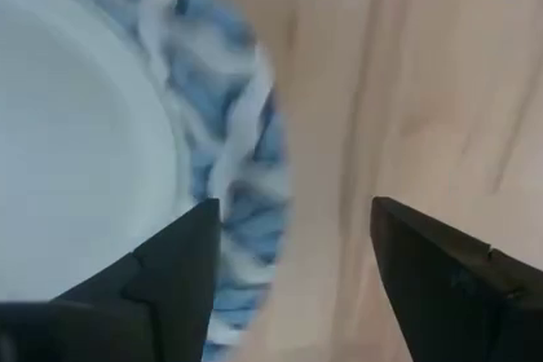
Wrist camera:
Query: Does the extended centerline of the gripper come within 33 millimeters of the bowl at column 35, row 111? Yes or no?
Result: No.
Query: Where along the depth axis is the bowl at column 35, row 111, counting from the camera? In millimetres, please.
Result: 128 millimeters.
